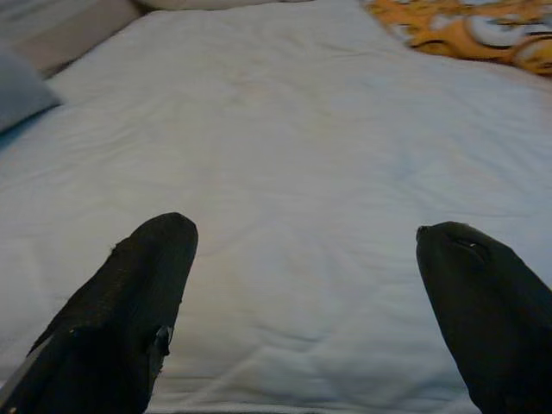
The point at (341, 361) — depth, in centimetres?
Depth: 29.2 cm.

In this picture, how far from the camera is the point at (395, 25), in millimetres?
It's about 815 mm away.

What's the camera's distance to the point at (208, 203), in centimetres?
I'd estimate 39.4 cm.

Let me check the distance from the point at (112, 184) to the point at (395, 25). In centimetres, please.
approx 73.4 cm

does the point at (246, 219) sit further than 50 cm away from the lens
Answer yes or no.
No.

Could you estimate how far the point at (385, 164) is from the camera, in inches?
Somewhere near 16.6 in.

